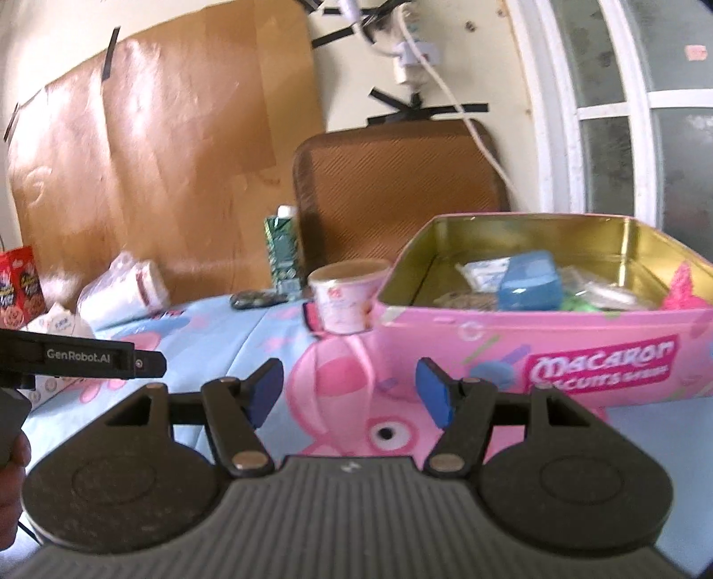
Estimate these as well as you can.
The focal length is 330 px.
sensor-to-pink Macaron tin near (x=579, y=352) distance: 158 mm
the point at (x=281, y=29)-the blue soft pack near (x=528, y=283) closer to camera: the blue soft pack near (x=528, y=283)
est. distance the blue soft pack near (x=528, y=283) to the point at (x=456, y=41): 549 mm
